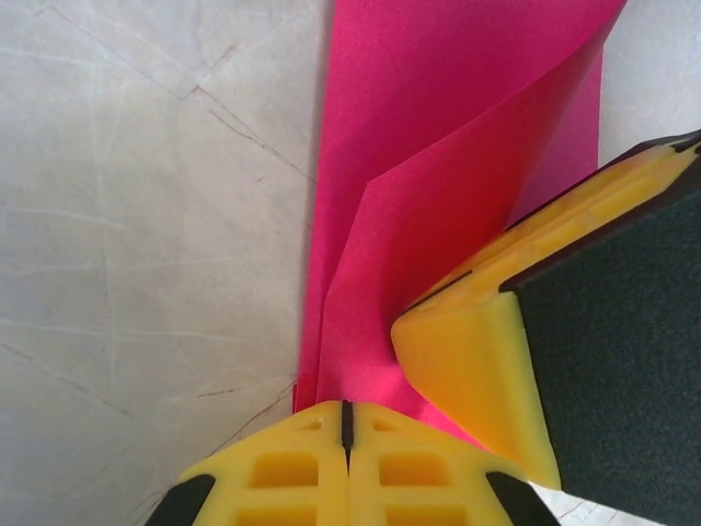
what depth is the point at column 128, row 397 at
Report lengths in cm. 7.5 cm
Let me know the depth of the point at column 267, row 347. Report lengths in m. 0.086 m
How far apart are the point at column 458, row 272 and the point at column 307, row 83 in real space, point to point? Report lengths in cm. 5.2 cm
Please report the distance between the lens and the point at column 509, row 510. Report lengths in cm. 5.5 cm
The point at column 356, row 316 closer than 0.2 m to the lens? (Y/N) Y
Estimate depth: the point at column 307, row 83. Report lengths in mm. 87 mm
